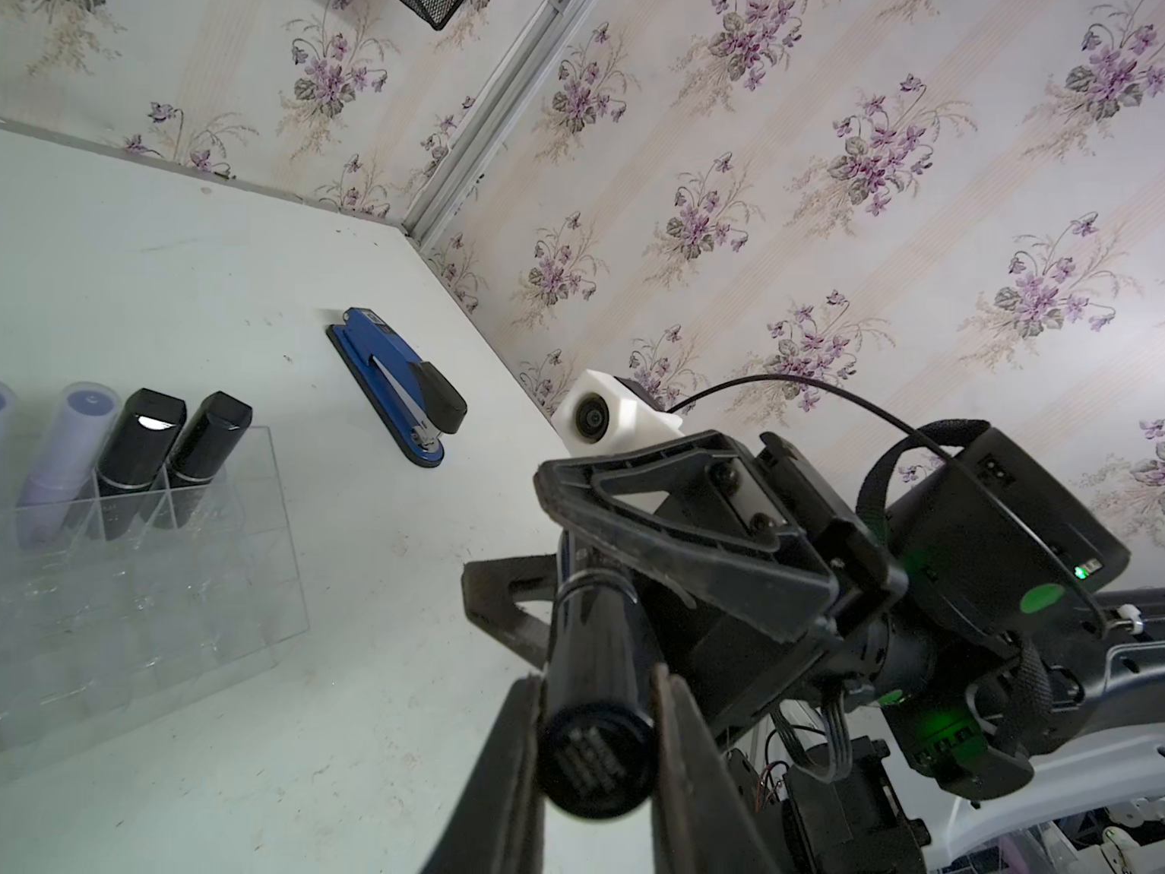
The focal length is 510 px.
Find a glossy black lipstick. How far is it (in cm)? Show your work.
Location: (587, 658)
Edges: (545, 674), (650, 680)
Apparent span = √((650 - 545)² + (680 - 674)²) = 105 px
Real span ≈ 1.7 cm
Depth = focal length × real span / apparent span = 510 × 1.7 / 105 = 8.3 cm
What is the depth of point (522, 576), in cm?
15.1
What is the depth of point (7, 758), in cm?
19.2
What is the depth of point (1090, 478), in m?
0.565
